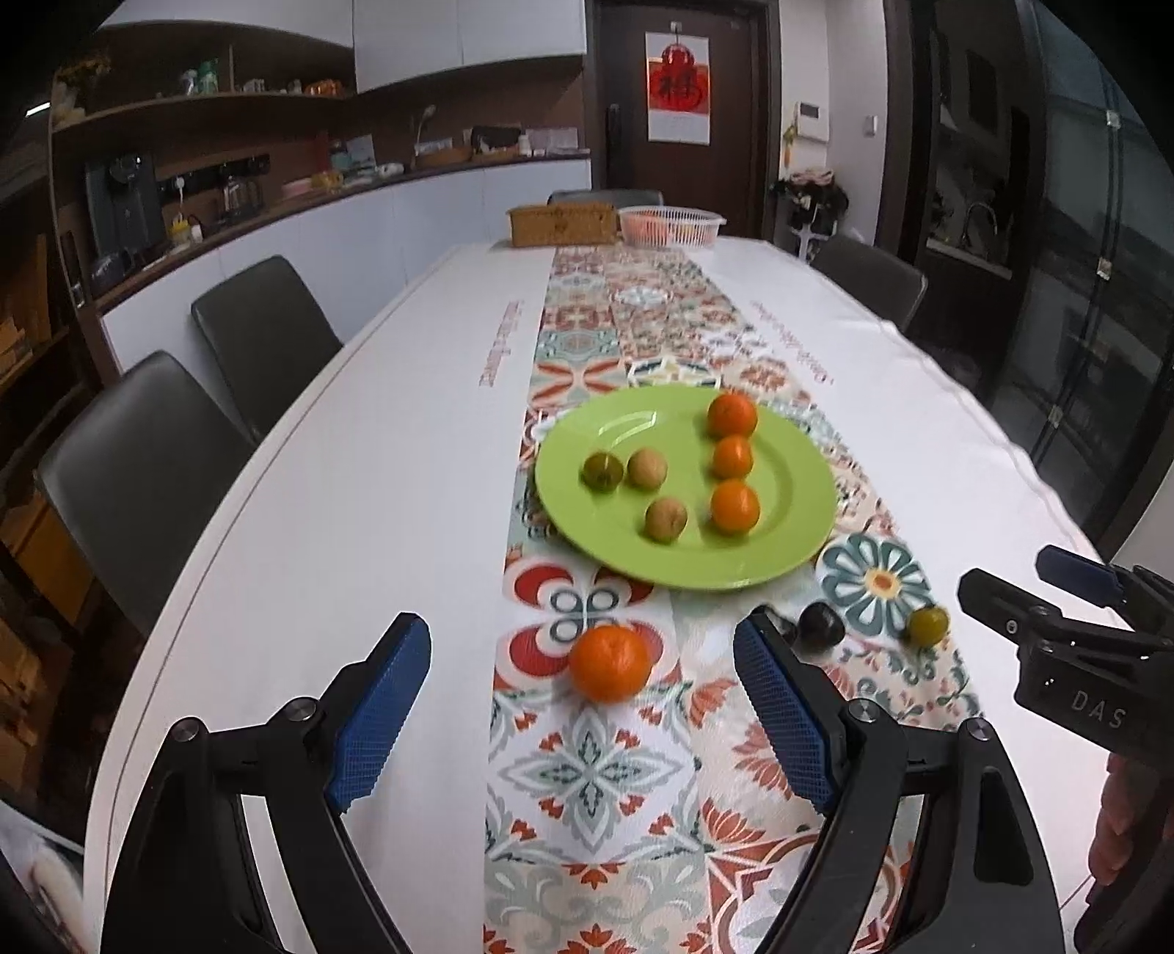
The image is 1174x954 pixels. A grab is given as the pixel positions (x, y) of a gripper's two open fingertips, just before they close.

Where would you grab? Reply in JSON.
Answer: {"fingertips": [[550, 672], [670, 675]]}

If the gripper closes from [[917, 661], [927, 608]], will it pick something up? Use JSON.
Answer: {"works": true}

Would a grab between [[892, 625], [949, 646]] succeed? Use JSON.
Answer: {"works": true}

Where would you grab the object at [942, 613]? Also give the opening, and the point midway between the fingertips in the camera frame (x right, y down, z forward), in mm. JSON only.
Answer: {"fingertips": [[922, 671], [927, 602]], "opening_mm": 55, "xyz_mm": [216, 85, 213]}

